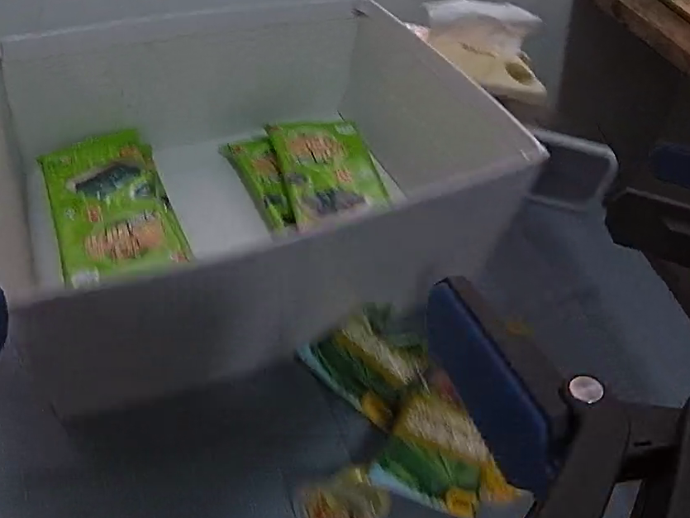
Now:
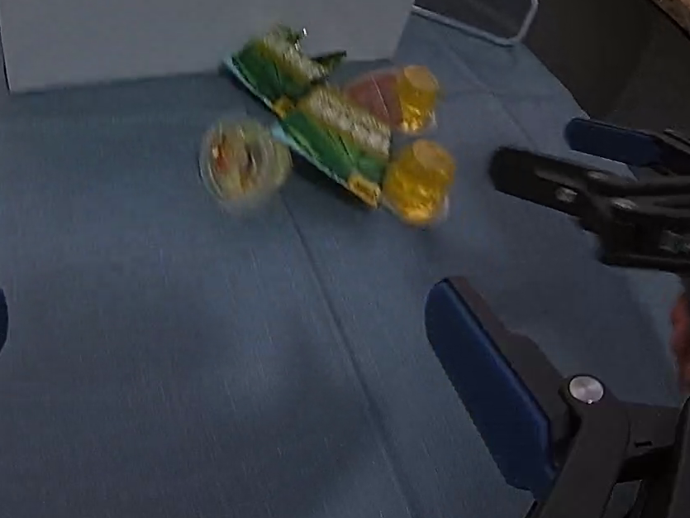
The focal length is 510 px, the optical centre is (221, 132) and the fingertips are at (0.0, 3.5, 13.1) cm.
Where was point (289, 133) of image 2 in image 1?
[388, 468]
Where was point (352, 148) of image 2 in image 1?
[450, 463]
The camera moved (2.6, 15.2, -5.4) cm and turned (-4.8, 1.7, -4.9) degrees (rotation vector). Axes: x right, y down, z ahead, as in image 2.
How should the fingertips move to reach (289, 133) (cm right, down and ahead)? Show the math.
Same point in image 1: (388, 468)
Lens distortion: too large to triangulate
Estimated depth ≈ 26.9 cm
Right of the camera = (x − centre x) × depth / focal length = (289 − 221) × 26.9 / 510 = 3.6 cm
Down from the camera = (y − centre y) × depth / focal length = (133 − 132) × 26.9 / 510 = 0.1 cm
Offset = (right, down, depth) − fingertips = (3.6, 0.1, 26.9) − (0.0, 3.5, 13.1) = (3.6, -3.4, 13.8) cm
If I closed now, would that point be between the fingertips? no
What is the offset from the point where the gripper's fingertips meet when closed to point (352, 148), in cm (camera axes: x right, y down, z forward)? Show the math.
Same point in image 1: (450, 463)
Lens distortion: too large to triangulate
Estimated depth ≈ 27.2 cm
Right of the camera ≈ 7.2 cm
Down from the camera ≈ 0.9 cm
Offset = (right, down, depth) − fingertips = (7.2, 0.9, 27.2) − (0.0, 3.5, 13.1) = (7.2, -2.6, 14.1) cm
If I closed now, would that point be between the fingertips? no
